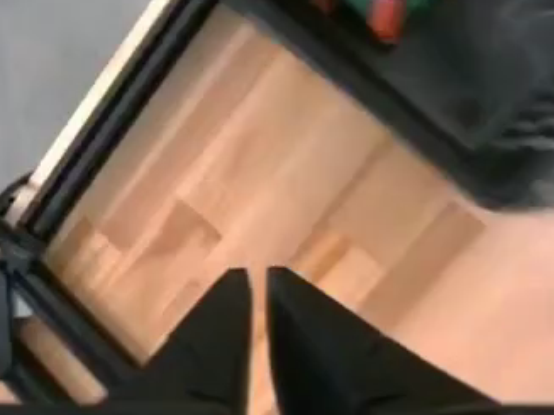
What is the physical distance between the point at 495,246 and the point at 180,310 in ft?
0.61

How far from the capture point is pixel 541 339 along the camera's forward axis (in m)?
0.30

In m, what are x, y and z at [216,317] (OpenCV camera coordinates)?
(-0.009, 0.016, 0.081)

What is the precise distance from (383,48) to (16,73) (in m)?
1.38

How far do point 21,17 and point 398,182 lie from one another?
1335mm

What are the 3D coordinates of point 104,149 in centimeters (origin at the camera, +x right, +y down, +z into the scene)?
(-11.6, -3.8, 35.5)

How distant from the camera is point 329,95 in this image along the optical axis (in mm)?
326

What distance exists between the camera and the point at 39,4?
4.315 ft

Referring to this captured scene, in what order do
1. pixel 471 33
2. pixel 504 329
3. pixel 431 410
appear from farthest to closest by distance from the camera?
pixel 504 329 > pixel 471 33 > pixel 431 410

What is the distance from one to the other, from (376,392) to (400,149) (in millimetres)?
266

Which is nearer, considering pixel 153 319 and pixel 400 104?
pixel 400 104

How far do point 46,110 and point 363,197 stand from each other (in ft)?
3.91

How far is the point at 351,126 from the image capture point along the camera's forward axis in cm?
32.4

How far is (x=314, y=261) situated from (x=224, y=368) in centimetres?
26.5

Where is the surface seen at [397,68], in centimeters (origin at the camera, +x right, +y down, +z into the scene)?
(4.0, -4.7, 19.0)

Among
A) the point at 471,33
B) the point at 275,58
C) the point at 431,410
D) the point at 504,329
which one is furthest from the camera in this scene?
the point at 275,58

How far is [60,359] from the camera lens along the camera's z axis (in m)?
0.36

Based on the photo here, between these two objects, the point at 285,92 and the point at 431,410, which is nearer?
the point at 431,410

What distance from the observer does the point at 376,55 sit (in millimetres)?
189

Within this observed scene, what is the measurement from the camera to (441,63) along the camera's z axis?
0.19 meters

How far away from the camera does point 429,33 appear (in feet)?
0.61

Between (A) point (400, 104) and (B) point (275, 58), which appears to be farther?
(B) point (275, 58)

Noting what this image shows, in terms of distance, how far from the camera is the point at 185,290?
1.141 feet
